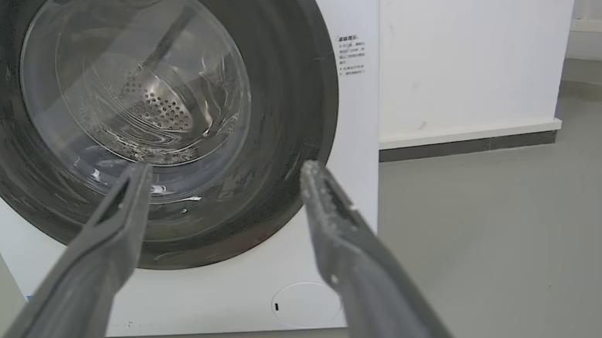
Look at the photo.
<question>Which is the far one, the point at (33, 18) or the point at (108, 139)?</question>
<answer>The point at (108, 139)</answer>
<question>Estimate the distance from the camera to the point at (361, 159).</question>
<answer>~545 millimetres</answer>
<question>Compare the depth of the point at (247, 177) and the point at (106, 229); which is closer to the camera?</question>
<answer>The point at (106, 229)</answer>
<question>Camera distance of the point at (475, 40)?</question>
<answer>~1080 millimetres</answer>
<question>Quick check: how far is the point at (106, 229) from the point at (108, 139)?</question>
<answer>~505 millimetres</answer>
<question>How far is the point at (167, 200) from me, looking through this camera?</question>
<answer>~534 millimetres</answer>
